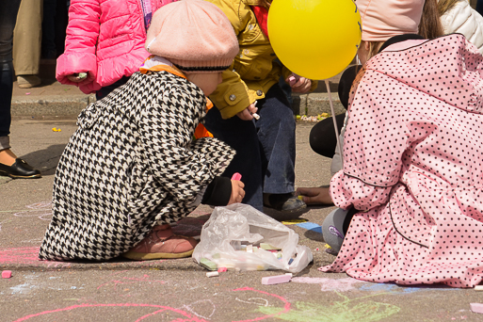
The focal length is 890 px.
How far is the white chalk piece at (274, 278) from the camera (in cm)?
292.4
